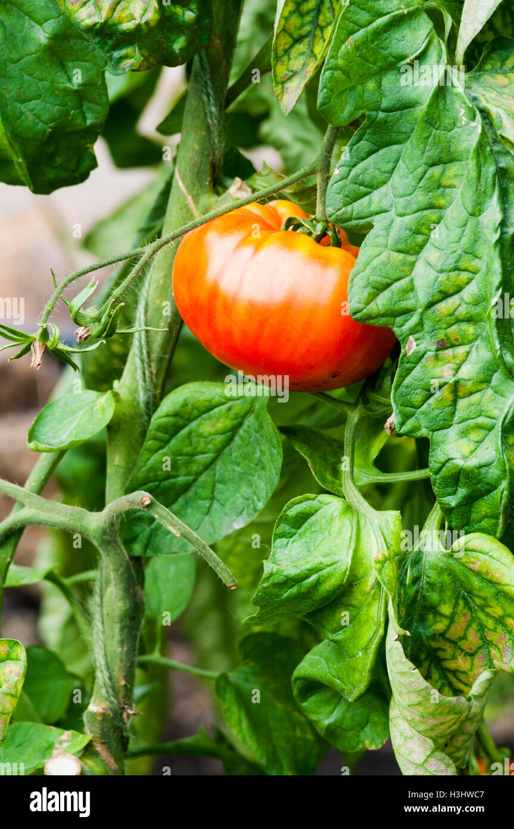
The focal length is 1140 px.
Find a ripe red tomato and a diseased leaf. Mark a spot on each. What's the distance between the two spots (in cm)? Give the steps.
Ripe red tomato: at (274, 300), depth ≈ 40.1 cm
Diseased leaf: at (329, 581), depth ≈ 40.7 cm
Gap across the image ≈ 10.2 cm
Depth gap = 40.7 - 40.1 = 0.6 cm
Distance = sqrt(gap across the image^2 + depth gap^2) = sqrt(10.2^2 + 0.6^2) = 10.2 cm
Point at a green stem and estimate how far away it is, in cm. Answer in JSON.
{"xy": [192, 226], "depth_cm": 41.5}
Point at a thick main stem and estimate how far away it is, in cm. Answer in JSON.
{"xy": [155, 371], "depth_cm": 48.6}
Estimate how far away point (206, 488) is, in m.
0.462
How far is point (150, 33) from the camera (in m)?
0.408
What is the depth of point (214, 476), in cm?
46.4
